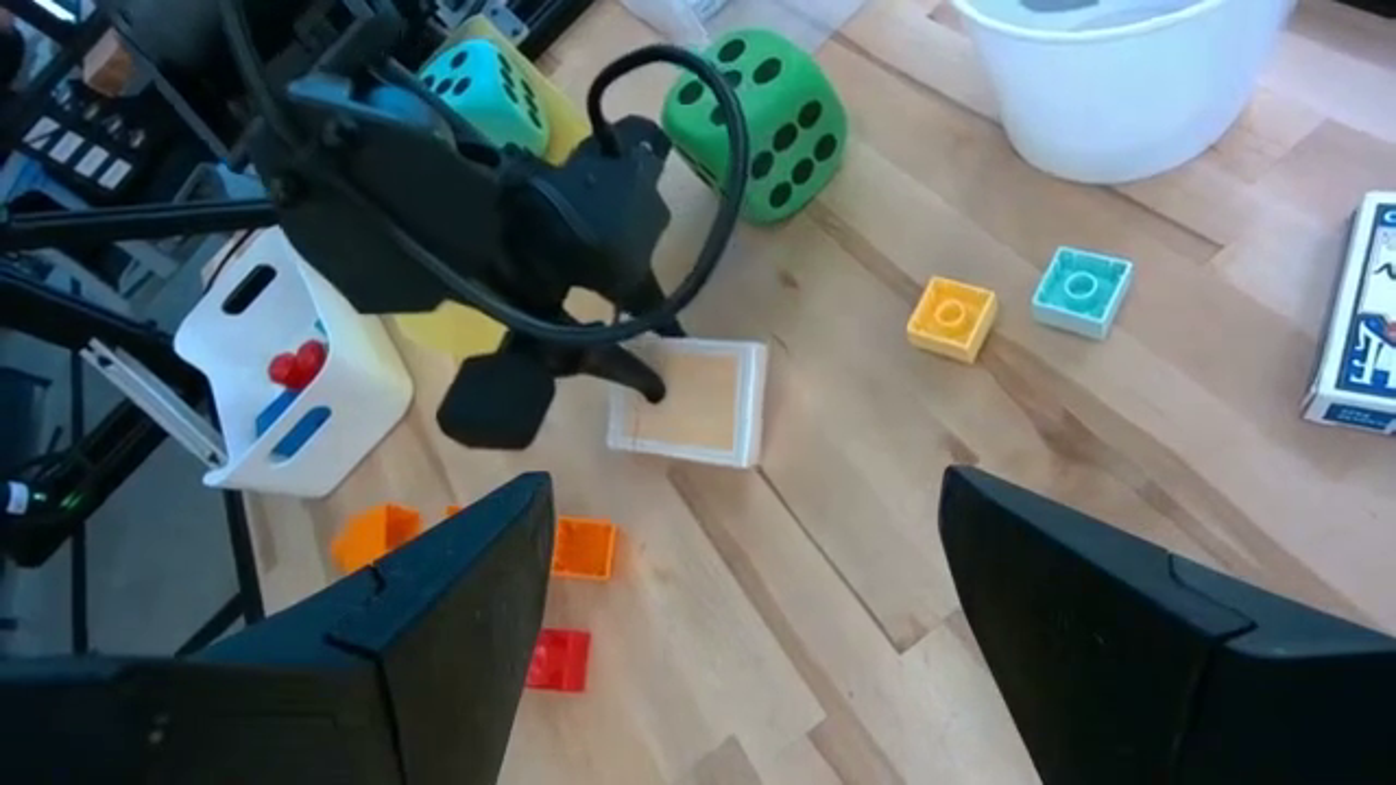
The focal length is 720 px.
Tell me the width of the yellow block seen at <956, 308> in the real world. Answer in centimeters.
3.6 centimetres
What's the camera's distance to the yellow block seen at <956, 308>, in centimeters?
34.5 centimetres
